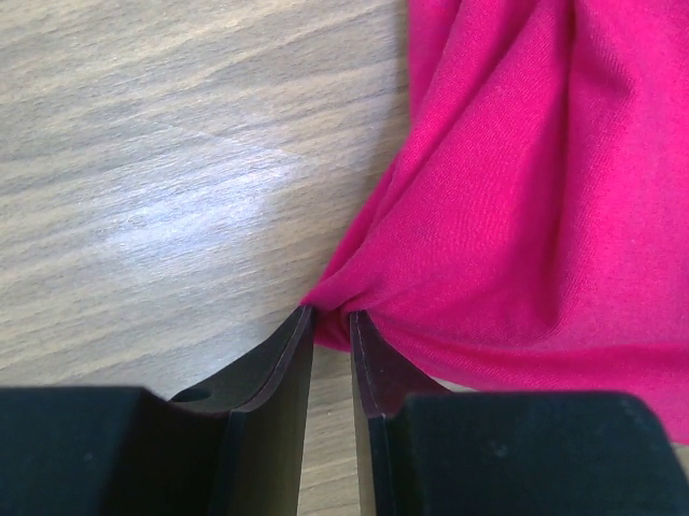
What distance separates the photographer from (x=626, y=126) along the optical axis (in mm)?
119

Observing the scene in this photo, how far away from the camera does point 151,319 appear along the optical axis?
0.153 metres

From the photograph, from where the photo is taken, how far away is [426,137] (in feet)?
0.424

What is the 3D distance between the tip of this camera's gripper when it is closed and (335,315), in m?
0.003

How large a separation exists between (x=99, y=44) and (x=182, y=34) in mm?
26

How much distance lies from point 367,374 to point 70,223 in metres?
0.120

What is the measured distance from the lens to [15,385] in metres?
0.157

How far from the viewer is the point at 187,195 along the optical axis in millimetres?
143

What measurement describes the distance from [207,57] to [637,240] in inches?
5.73

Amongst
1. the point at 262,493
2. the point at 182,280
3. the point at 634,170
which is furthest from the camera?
the point at 182,280

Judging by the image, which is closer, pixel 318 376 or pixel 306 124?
pixel 306 124

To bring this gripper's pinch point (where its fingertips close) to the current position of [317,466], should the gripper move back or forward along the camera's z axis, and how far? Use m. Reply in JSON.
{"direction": "forward", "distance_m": 0.023}

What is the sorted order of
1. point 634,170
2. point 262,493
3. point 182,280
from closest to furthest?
point 262,493, point 634,170, point 182,280

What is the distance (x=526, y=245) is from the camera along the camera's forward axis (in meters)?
0.134

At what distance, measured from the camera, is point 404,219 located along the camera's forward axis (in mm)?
131

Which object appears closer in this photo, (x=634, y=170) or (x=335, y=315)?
(x=634, y=170)

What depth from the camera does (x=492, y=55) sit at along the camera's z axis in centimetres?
12.7

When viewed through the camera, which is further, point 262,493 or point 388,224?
point 388,224

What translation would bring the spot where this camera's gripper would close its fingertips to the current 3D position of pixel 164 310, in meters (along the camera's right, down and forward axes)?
(-0.060, -0.002, 0.004)

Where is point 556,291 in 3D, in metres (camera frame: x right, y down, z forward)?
(0.064, 0.009, 0.129)

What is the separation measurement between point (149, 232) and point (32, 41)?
67 mm

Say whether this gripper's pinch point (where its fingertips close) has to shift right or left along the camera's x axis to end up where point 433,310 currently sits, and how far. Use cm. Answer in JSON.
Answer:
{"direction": "right", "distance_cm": 3.5}

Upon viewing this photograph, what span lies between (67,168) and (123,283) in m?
0.042

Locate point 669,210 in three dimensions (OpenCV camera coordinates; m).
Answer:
(0.100, -0.016, 0.129)

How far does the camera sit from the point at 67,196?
141 mm

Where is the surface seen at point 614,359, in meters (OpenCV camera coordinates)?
(0.089, 0.032, 0.139)

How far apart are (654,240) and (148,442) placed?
147 mm
